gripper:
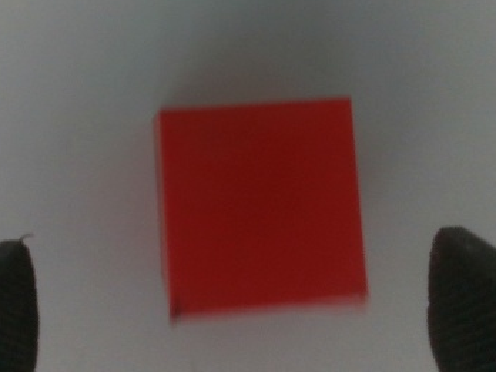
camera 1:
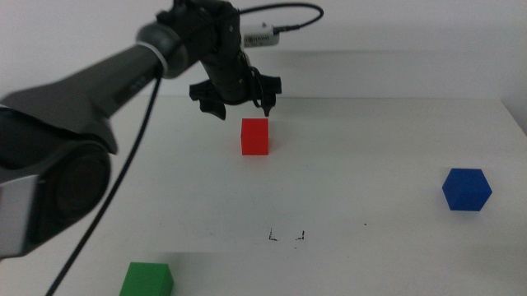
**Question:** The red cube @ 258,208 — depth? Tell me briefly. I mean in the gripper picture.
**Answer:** Maybe 0.165 m.

